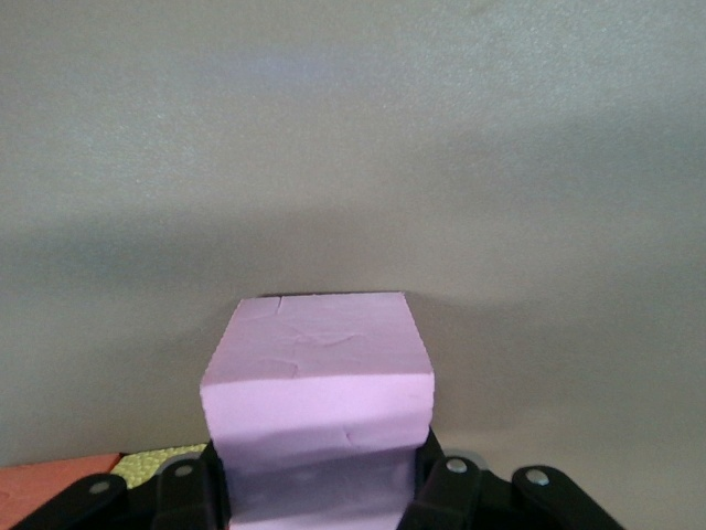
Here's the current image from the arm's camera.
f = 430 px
The distance from the spot at (393, 242) to the pale pink block seen at (318, 381) is 6.9 centimetres.
The distance from the spot at (541, 367) to the spot at (212, 233) is 14.7 centimetres.
The distance from the spot at (227, 50) to the spot at (469, 338) is 14.4 centimetres.
The distance from the spot at (125, 98) to the spot at (316, 225) is 8.3 centimetres.
From the viewpoint of this photo, the spot at (316, 225) is 16.6 centimetres away.
Of the spot at (469, 338) and the pale pink block seen at (318, 381), the one sitting further away is the spot at (469, 338).
